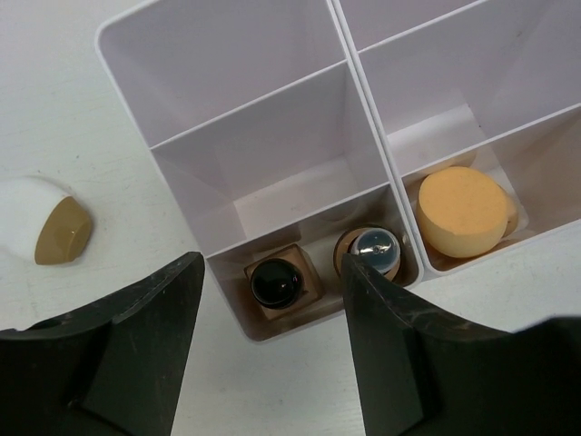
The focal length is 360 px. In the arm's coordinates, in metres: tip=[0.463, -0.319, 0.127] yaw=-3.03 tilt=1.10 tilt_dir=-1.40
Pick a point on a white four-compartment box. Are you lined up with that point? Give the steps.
White four-compartment box: pixel (226, 82)
Spot straight below the gripper: (272, 262)
Gap right in the image ~ -0.029 m
Gap up in the image ~ 0.102 m
Image right, in the arm's axes = (cos(yaw), sin(yaw)) = (cos(-3.03), sin(-3.03)) = (-0.994, -0.111)
Image up, in the arm's axes = (-sin(yaw), cos(yaw)) = (0.111, -0.994)
Move = gap right * image right + gap up * image up = -0.029 * (-0.994, -0.111) + 0.102 * (0.111, -0.994) = (0.040, -0.098) m
Target = tip + move = (0.463, -0.319) + (0.040, -0.098) = (0.503, -0.417) m
Length of the move = sqrt(0.040**2 + (-0.098)**2) = 0.106 m
Lined up (within 0.02 m)? 0.106 >= 0.02, so no
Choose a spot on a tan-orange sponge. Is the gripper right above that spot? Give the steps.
Tan-orange sponge: pixel (461, 210)
Spot straight below the gripper: (272, 262)
Gap right in the image ~ 0.085 m
Gap up in the image ~ 0.024 m
Image right, in the arm's axes = (cos(yaw), sin(yaw)) = (cos(-3.03), sin(-3.03)) = (-0.994, -0.111)
Image up, in the arm's axes = (-sin(yaw), cos(yaw)) = (0.111, -0.994)
Move = gap right * image right + gap up * image up = 0.085 * (-0.994, -0.111) + 0.024 * (0.111, -0.994) = (-0.082, -0.033) m
Target = tip + move = (0.463, -0.319) + (-0.082, -0.033) = (0.381, -0.352) m
Length of the move = sqrt((-0.082)**2 + (-0.033)**2) = 0.088 m
Lined up (within 0.02 m)? 0.088 >= 0.02, so no
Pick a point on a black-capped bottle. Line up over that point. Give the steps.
Black-capped bottle: pixel (275, 284)
Spot straight below the gripper: (272, 262)
Gap right in the image ~ 0.001 m
Gap up in the image ~ -0.009 m
Image right, in the arm's axes = (cos(yaw), sin(yaw)) = (cos(-3.03), sin(-3.03)) = (-0.994, -0.111)
Image up, in the arm's axes = (-sin(yaw), cos(yaw)) = (0.111, -0.994)
Move = gap right * image right + gap up * image up = 0.001 * (-0.994, -0.111) + (-0.009) * (0.111, -0.994) = (-0.002, 0.009) m
Target = tip + move = (0.463, -0.319) + (-0.002, 0.009) = (0.461, -0.310) m
Length of the move = sqrt((-0.002)**2 + 0.009**2) = 0.009 m
Lined up before the move (within 0.02 m)? 0.009 < 0.02, so yes
